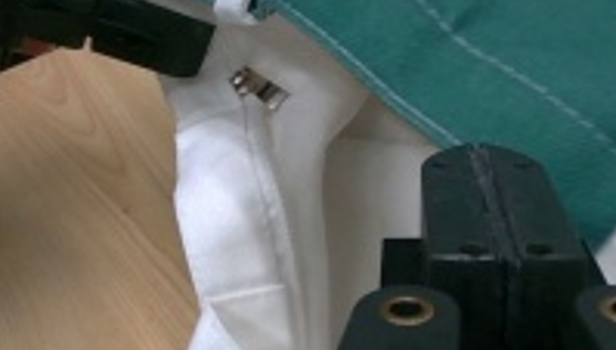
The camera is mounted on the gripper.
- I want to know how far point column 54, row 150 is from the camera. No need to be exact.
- 37 cm.
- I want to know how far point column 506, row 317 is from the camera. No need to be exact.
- 8 cm.
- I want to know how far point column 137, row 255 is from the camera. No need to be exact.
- 31 cm.
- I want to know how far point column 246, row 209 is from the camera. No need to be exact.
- 23 cm.
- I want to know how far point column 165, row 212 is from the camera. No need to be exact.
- 32 cm.
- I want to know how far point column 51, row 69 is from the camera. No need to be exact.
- 43 cm.
